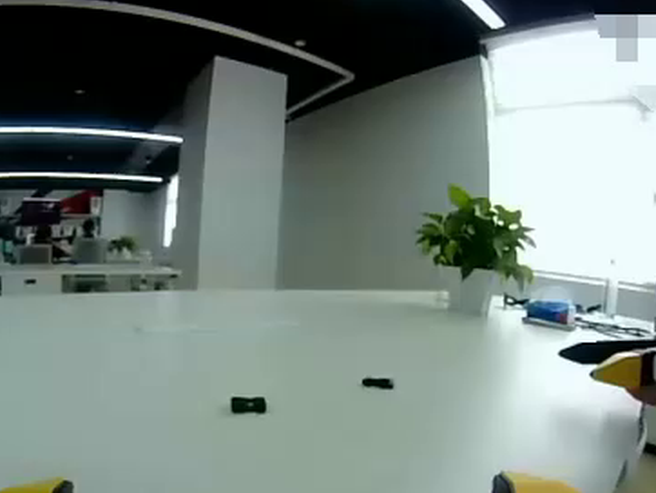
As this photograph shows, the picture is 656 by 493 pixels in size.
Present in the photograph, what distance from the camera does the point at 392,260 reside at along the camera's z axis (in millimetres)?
3320

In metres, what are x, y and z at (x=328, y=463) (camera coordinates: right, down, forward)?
(0.004, 0.136, 0.216)

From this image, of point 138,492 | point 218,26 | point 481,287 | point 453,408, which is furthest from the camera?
point 218,26

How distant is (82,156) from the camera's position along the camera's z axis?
483.8 centimetres

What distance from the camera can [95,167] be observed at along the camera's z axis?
4.973 m

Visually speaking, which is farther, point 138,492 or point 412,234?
point 412,234

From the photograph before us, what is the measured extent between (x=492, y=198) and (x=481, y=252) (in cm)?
177.9

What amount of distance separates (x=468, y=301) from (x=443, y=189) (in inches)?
81.31

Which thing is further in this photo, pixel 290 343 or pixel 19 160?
pixel 19 160

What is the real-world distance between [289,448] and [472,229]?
99.2cm

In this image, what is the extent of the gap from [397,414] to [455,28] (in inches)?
130.73

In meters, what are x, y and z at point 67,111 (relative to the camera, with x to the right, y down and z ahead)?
(-3.028, -1.789, 3.678)

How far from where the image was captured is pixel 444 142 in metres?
2.994

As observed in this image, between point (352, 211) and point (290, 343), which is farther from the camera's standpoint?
point (352, 211)

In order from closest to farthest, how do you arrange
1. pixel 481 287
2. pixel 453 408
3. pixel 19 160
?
pixel 453 408 < pixel 481 287 < pixel 19 160

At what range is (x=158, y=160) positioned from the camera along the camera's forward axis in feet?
16.775

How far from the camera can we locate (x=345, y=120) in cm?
396.7

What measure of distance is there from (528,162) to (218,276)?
261.6 centimetres

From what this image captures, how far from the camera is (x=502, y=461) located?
0.730 feet

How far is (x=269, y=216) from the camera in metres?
3.449

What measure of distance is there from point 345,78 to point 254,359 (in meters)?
3.730

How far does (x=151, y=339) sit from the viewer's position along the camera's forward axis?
1.595ft

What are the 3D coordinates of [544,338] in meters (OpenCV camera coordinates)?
(0.486, 0.179, 0.736)
